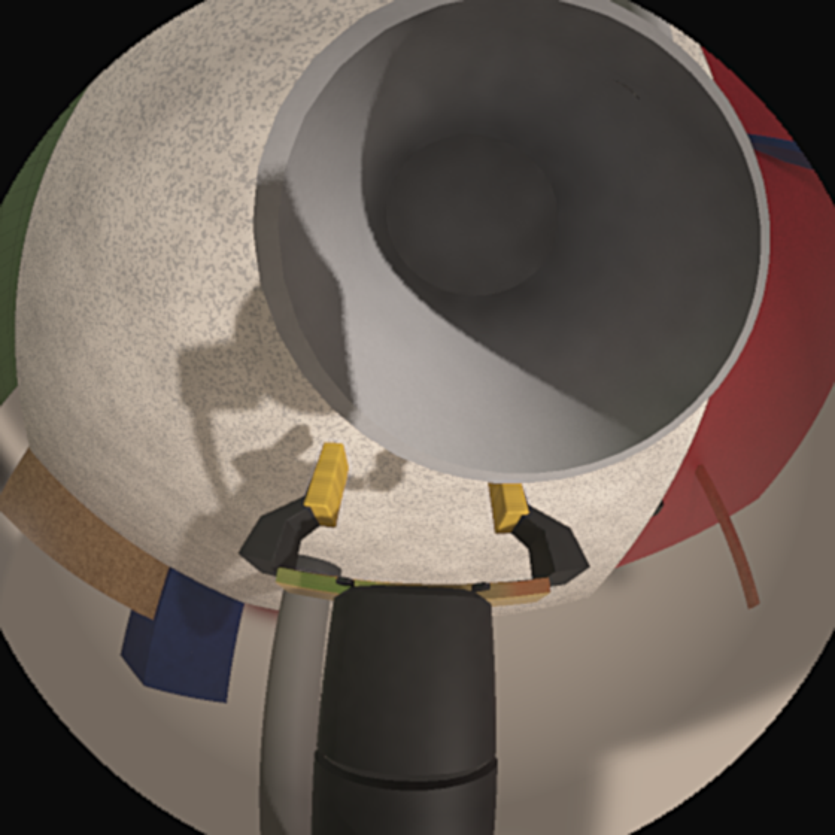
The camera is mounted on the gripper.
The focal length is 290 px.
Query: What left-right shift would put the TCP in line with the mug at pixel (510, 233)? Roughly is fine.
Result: Right: 3 cm
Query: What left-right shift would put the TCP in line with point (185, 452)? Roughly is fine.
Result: Left: 21 cm
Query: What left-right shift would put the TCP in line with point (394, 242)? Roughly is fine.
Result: Left: 1 cm
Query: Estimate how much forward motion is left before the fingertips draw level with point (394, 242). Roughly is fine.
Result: 4 cm
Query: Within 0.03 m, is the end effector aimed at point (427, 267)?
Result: No
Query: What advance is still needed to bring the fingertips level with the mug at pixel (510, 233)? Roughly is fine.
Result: 4 cm
